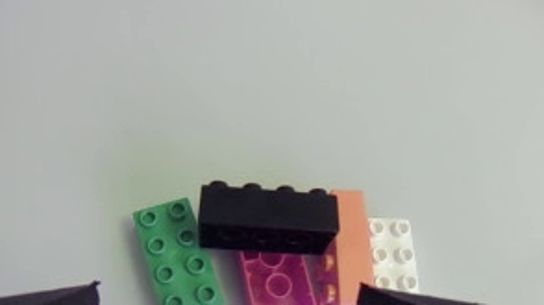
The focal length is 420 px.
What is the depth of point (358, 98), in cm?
29.6
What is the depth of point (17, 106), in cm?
27.5
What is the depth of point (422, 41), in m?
0.339
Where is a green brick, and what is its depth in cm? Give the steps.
Pixel: (185, 289)
Endpoints: (148, 271), (206, 253)
Size in the image = √((206 - 148)² + (271 - 253)²) = 61 px
Real size ≈ 3.0 cm
Distance from the camera = focal length · real size / size in the image = 420 · 3.0 / 61 = 20.7 cm
